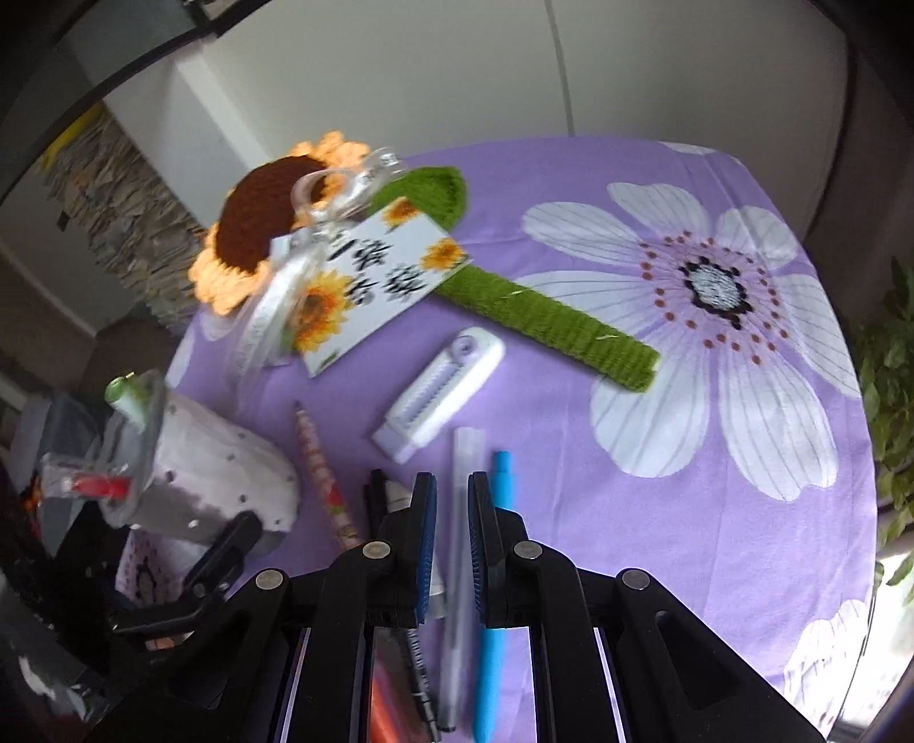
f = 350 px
What's the depth to the blue pen @ (490,667)?
A) 21 centimetres
B) 11 centimetres
B) 11 centimetres
Work out how far the blue pen @ (490,667) is from the white correction-tape roller @ (439,394).
A) 13 centimetres
B) 7 centimetres
C) 4 centimetres
A) 13 centimetres
Roughly how long would you say the white correction-tape roller @ (439,394) is?
A) 6 centimetres
B) 3 centimetres
C) 8 centimetres
D) 4 centimetres
C) 8 centimetres
Compute the norm of the vector from the crocheted sunflower @ (257,229) to the pink checked pencil @ (323,474).
A) 4 centimetres
B) 7 centimetres
C) 12 centimetres
D) 20 centimetres
D) 20 centimetres
What's the depth to the crocheted sunflower @ (257,229)?
A) 44 centimetres
B) 161 centimetres
C) 84 centimetres
D) 23 centimetres
D) 23 centimetres
Which sits closer to the camera, the purple flowered tablecloth @ (657,515) or the pink checked pencil @ (323,474), in this frame?
A) the purple flowered tablecloth
B) the pink checked pencil
A) the purple flowered tablecloth
